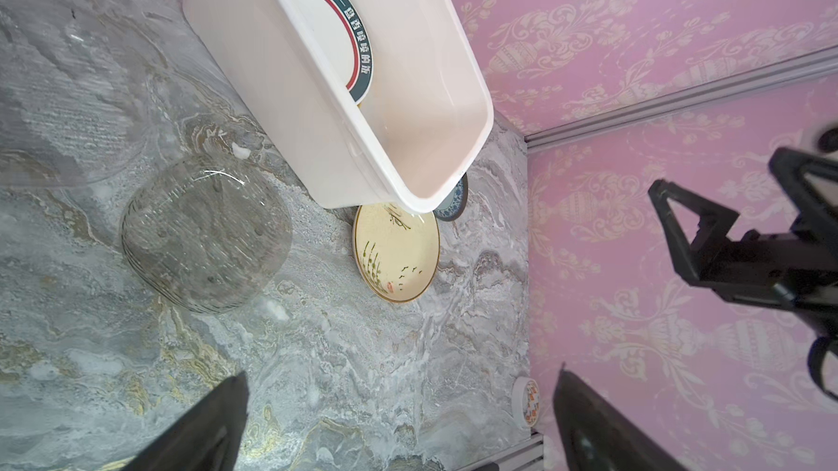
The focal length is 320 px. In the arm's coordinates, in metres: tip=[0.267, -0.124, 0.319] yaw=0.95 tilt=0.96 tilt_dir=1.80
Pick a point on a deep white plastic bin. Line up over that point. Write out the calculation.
Deep white plastic bin: pixel (434, 107)
Going straight down, the gripper lands at: (178, 312)
Gap right in the picture ≈ 0.267 m
Gap up in the picture ≈ 0.260 m
Picture right, in the arm's axes = (cos(yaw), sin(yaw)) = (cos(0.95), sin(0.95)) = (0.582, 0.813)
Picture up, in the arm's axes = (-sin(yaw), cos(yaw)) = (-0.813, 0.582)
Move = gap right × picture right + gap up × picture up = 0.267 × (0.582, 0.813) + 0.260 × (-0.813, 0.582) = (-0.056, 0.368) m
Target = tip + move = (0.267, -0.124) + (-0.056, 0.368) = (0.211, 0.244) m
Distance to move = √((-0.056)² + 0.368²) = 0.372 m
Lined up already (within 0.02 m)? 0.372 ≥ 0.02, so no
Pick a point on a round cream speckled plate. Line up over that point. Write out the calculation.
Round cream speckled plate: pixel (396, 238)
Going straight down, the gripper lands at: (178, 312)
Gap right in the picture ≈ 0.286 m
Gap up in the picture ≈ 0.088 m
Picture right, in the arm's axes = (cos(yaw), sin(yaw)) = (cos(0.95), sin(0.95)) = (0.582, 0.813)
Picture up, in the arm's axes = (-sin(yaw), cos(yaw)) = (-0.813, 0.582)
Move = gap right × picture right + gap up × picture up = 0.286 × (0.582, 0.813) + 0.088 × (-0.813, 0.582) = (0.095, 0.284) m
Target = tip + move = (0.267, -0.124) + (0.095, 0.284) = (0.362, 0.160) m
Distance to move = √(0.095² + 0.284²) = 0.299 m
Lined up already (within 0.02 m)? 0.299 ≥ 0.02, so no
